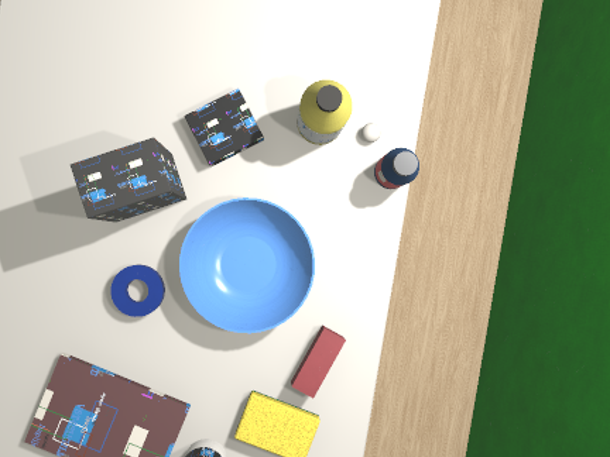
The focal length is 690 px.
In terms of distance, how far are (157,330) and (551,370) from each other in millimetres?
722

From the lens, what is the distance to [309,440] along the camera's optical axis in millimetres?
937

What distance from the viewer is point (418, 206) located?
64.07 inches

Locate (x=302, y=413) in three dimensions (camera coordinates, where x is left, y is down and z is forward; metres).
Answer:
(0.003, 0.255, 0.938)

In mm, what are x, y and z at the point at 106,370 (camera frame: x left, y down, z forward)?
(278, 199, 950)

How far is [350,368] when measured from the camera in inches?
38.14

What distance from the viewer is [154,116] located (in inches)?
37.90

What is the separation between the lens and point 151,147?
2.658 ft

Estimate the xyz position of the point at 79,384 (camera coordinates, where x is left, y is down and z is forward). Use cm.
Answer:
(31.2, 21.6, 93.6)

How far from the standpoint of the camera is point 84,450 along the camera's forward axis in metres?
0.935

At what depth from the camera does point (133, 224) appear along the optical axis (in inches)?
37.71

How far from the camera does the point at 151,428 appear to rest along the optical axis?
94.0 centimetres

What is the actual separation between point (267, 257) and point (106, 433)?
1.087 ft

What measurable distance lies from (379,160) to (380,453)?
90.0cm

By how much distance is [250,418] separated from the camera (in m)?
0.934

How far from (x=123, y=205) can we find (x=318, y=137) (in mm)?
269

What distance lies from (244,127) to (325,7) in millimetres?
208
